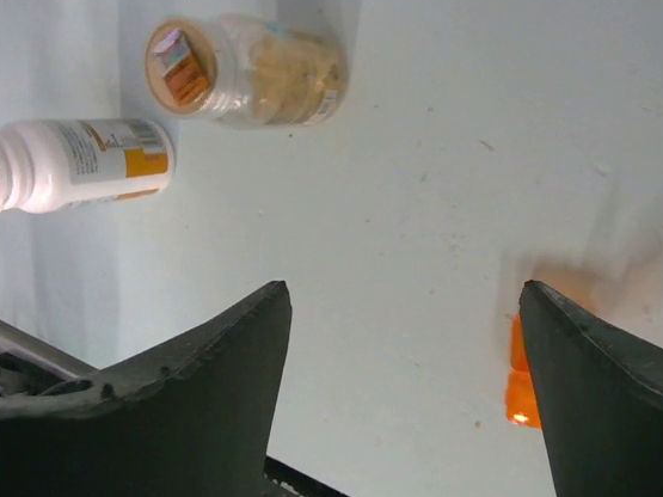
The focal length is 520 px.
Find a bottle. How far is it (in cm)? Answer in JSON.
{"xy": [38, 166], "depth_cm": 25.6}
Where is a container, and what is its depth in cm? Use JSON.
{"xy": [245, 73], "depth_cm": 20.8}
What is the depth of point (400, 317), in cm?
29.4
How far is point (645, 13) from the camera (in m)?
0.217
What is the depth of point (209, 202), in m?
0.330
